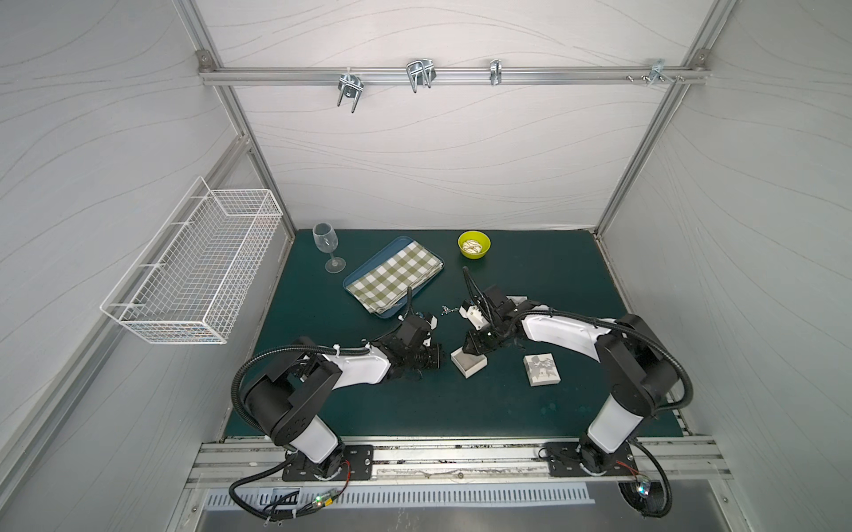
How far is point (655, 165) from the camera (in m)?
0.976
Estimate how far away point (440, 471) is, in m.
0.745
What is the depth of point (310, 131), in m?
0.958
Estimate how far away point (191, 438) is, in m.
0.744
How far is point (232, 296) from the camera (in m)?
0.623
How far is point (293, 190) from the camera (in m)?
1.124
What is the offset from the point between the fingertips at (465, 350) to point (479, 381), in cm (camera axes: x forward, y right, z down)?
-2.5, 3.6, 7.9
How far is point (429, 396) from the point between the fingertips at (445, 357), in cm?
10.8
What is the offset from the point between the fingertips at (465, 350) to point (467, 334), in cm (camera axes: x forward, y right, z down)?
-9.3, -0.4, -6.6
